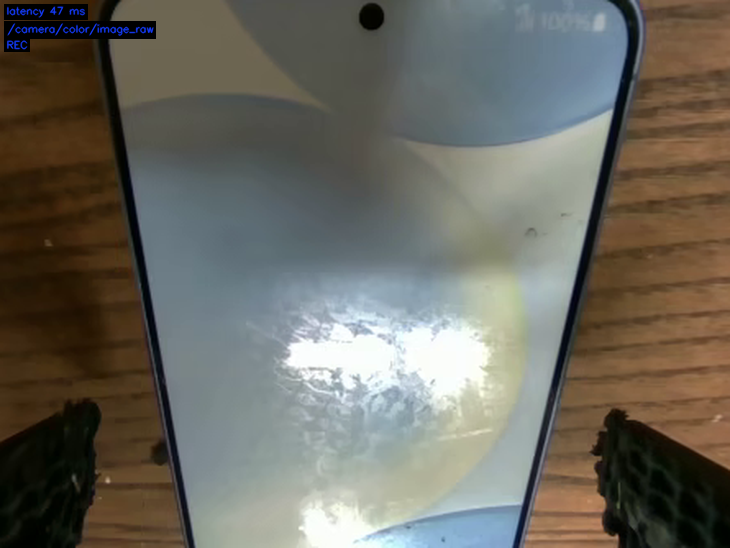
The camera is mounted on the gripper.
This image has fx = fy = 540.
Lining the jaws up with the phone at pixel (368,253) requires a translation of 0.1 inches to the right and 1.3 inches up.
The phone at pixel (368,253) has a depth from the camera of 3.4 inches.
